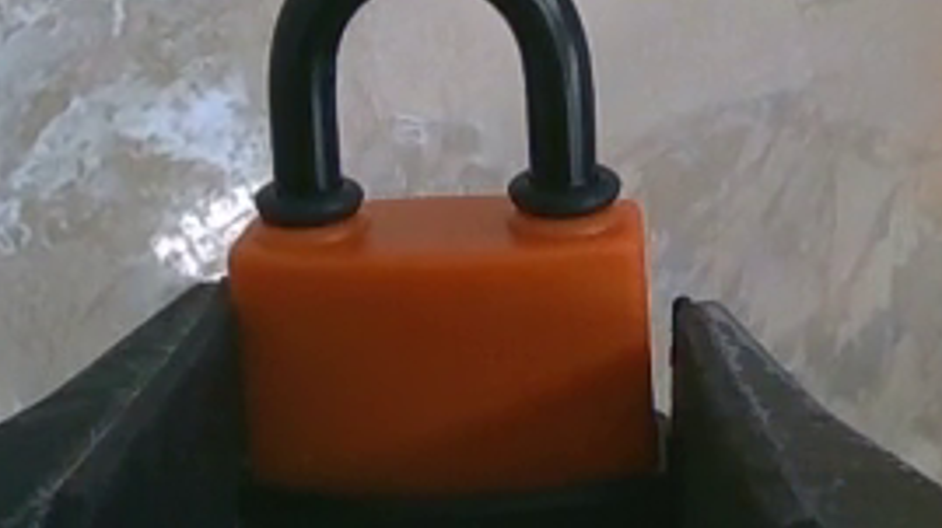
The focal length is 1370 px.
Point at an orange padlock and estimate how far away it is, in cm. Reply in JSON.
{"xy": [442, 386], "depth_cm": 13.2}
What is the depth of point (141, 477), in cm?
9.9
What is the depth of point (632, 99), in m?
0.330
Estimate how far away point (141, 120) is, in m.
0.249
